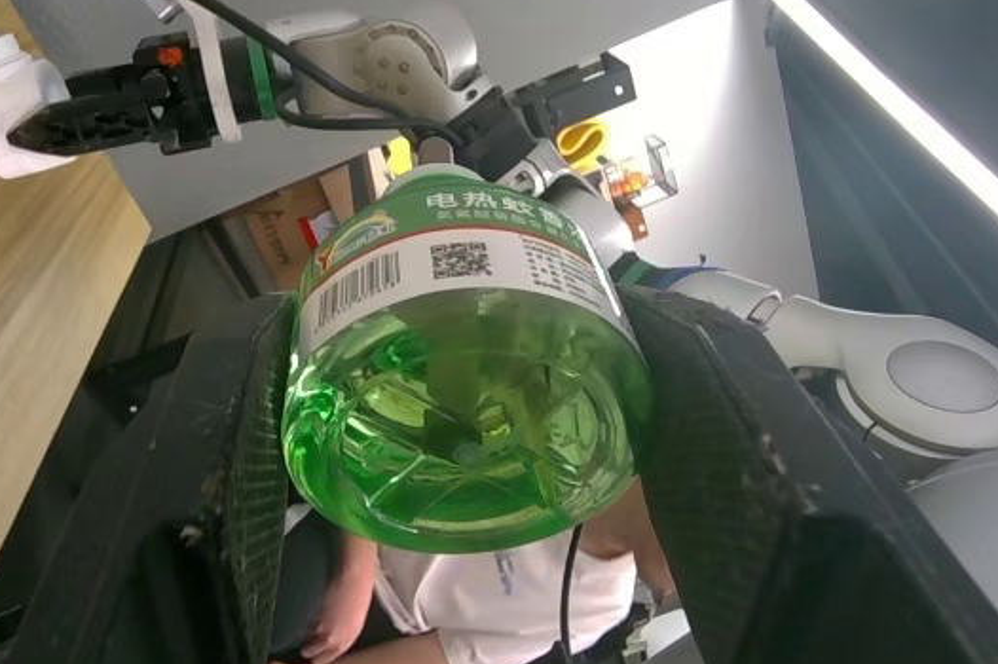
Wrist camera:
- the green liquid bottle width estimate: 39 mm
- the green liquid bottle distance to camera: 82 mm
